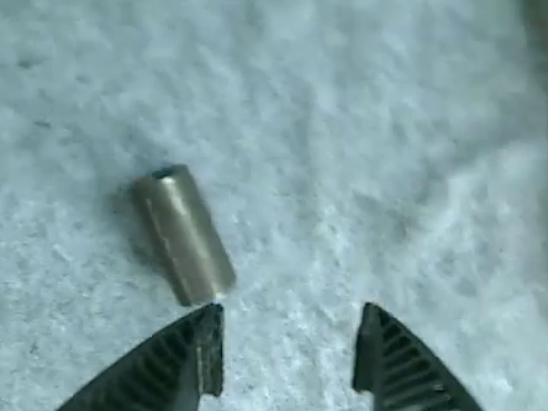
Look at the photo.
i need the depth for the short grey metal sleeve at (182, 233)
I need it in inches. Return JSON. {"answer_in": 5.9}
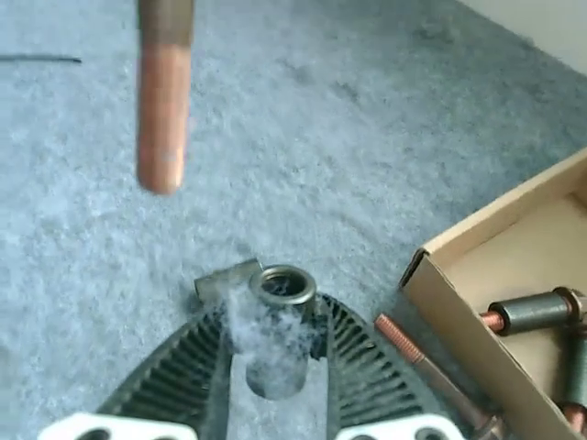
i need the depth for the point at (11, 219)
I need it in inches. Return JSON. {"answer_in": 8.9}
